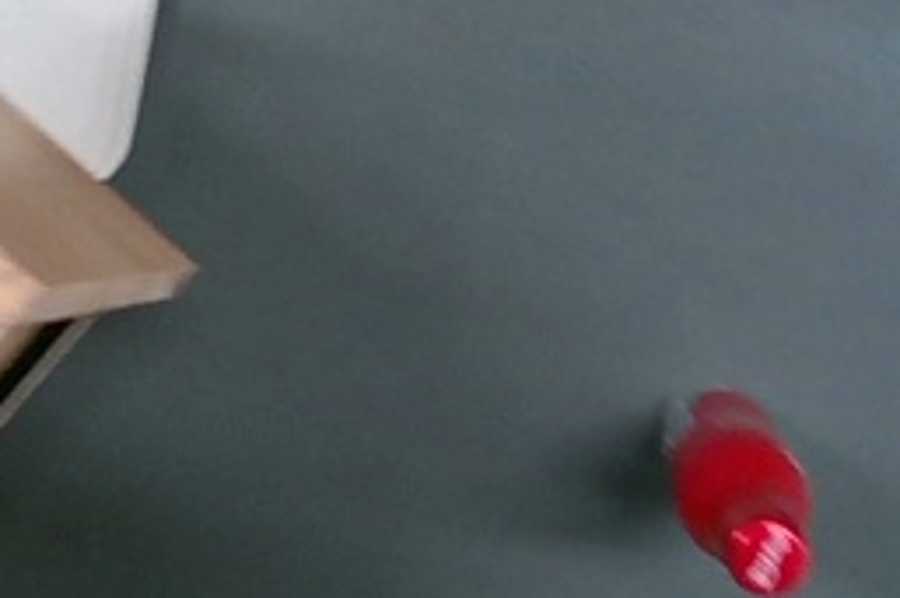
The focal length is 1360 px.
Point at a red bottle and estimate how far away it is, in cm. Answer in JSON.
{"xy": [737, 480], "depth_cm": 50.1}
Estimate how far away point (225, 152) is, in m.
0.642
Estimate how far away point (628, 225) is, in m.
0.638
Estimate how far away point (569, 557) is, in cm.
64.9
